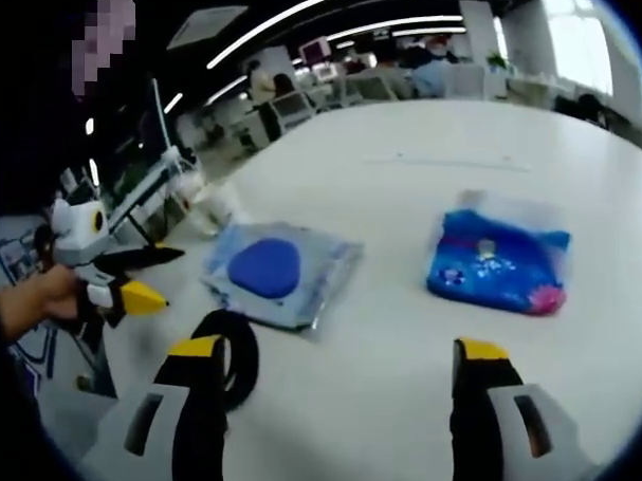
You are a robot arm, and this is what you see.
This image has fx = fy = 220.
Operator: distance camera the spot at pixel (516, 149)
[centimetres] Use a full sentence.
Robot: From where the picture was taken, the spot at pixel (516, 149) is about 27.5 cm away.
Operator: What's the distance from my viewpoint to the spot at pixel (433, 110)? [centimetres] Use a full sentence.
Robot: The spot at pixel (433, 110) lies at roughly 54.9 cm from the camera.
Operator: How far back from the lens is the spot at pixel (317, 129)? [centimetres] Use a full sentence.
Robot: The camera is separated from the spot at pixel (317, 129) by 70.4 cm.
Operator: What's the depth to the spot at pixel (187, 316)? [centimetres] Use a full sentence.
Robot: The distance between the camera and the spot at pixel (187, 316) comes out to 24.8 cm.
